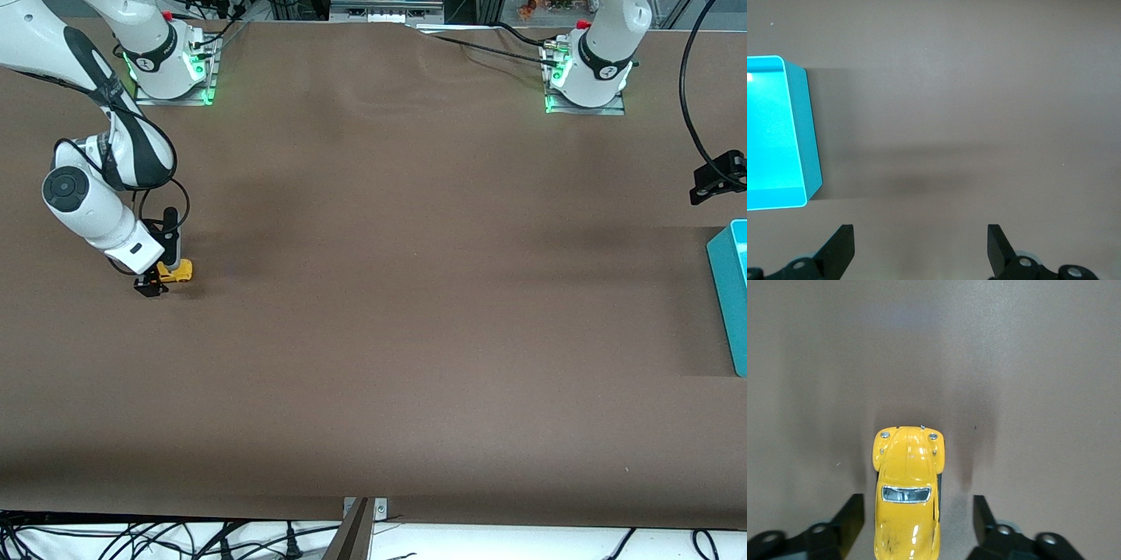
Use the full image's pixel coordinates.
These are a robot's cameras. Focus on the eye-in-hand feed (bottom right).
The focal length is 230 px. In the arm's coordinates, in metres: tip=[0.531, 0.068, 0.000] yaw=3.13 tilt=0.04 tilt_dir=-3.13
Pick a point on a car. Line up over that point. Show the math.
Car: pixel (908, 496)
Going straight down, the gripper lands at: (920, 503)
Error right in the image ≈ -0.006 m
Error up in the image ≈ 0.018 m
Image right, in the arm's axes = (cos(yaw), sin(yaw)) = (cos(3.13), sin(3.13)) = (-1.000, 0.012)
Image up, in the arm's axes = (-sin(yaw), cos(yaw)) = (-0.012, -1.000)
Move = error right × image right + error up × image up = -0.006 × (-1.000, 0.012) + 0.018 × (-0.012, -1.000) = (0.006, -0.018) m
Goal = tip + move = (0.531, 0.068) + (0.006, -0.018) = (0.537, 0.050) m
Length of the move = √(0.006² + (-0.018)²) = 0.019 m
Lined up before moving (within 0.02 m)? 0.019 < 0.02, so yes
